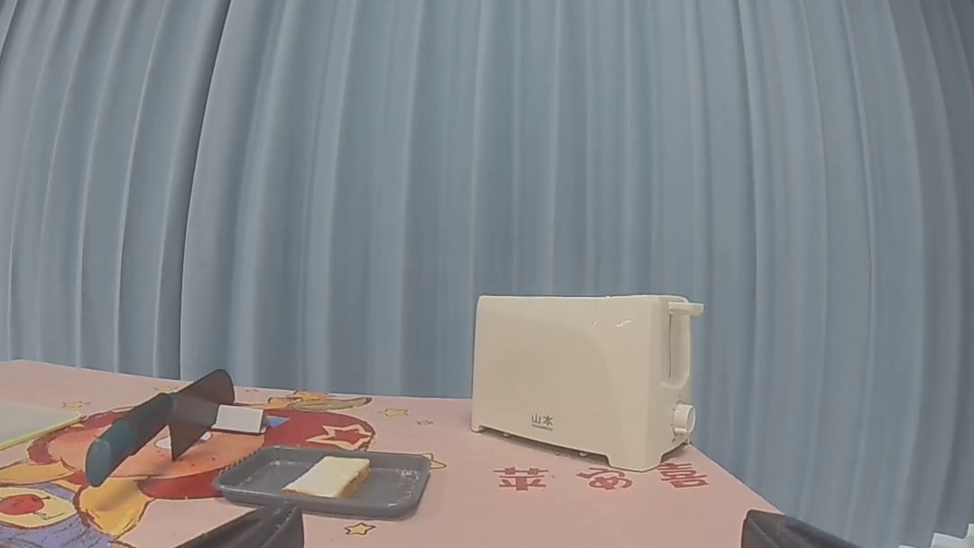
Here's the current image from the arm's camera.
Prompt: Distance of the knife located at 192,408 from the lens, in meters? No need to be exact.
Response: 0.39 m.

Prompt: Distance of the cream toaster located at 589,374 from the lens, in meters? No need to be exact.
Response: 0.44 m.

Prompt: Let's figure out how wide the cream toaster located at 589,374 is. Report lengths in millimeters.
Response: 150 mm.

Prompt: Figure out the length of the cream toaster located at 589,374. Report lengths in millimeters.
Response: 238 mm.

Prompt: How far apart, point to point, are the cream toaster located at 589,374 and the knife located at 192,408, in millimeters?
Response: 386 mm.

